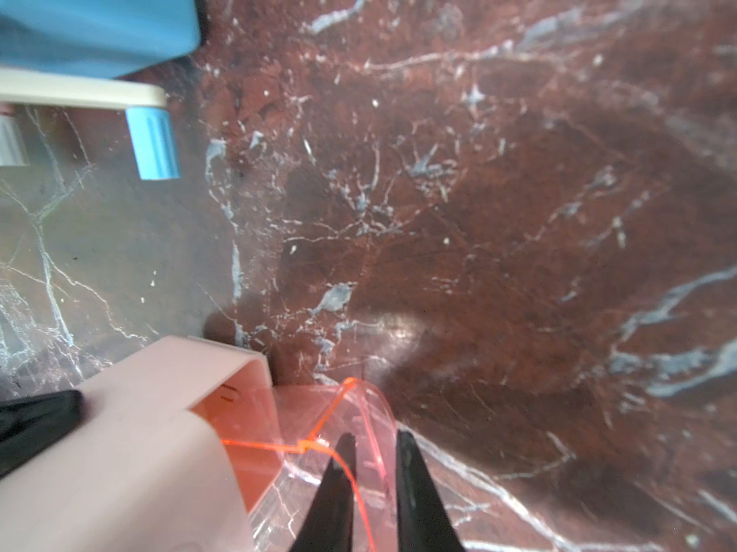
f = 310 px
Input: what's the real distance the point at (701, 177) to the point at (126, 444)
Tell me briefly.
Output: About 0.142 m.
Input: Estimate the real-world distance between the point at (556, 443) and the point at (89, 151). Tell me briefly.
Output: Roughly 0.209 m.
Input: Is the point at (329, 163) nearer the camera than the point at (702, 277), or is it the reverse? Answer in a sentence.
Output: The closer one is the point at (702, 277).
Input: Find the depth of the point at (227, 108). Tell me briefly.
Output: 0.101 m, roughly.
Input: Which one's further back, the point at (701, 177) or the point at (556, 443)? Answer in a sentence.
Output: The point at (556, 443) is further.
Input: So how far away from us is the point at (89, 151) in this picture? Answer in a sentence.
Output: That's 0.141 m.
